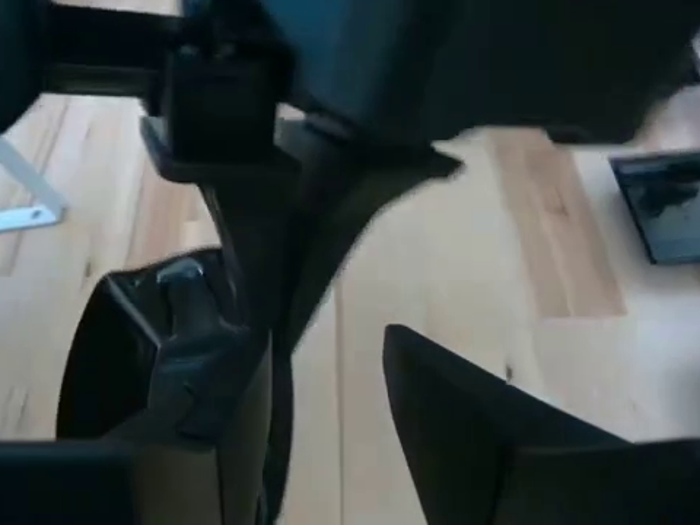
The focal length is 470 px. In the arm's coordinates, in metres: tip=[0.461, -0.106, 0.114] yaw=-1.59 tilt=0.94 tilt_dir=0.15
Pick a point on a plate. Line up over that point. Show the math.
Plate: pixel (690, 213)
Going straight down, the gripper lands at: (369, 453)
Error right in the picture ≈ 0.163 m
Error up in the picture ≈ 0.101 m
Picture right, in the arm's axes = (cos(yaw), sin(yaw)) = (cos(-1.59), sin(-1.59)) = (-0.019, -1.000)
Picture up, in the arm's axes = (-sin(yaw), cos(yaw)) = (1.000, -0.019)
Move = error right * picture right + error up * picture up = 0.163 * (-0.019, -1.000) + 0.101 * (1.000, -0.019) = (0.098, -0.165) m
Target = tip + move = (0.461, -0.106) + (0.098, -0.165) = (0.559, -0.271) m
Distance to move = sqrt(0.098^2 + (-0.165)^2) = 0.192 m
Already lined up (within 0.02 m)? 0.192 >= 0.02, so no
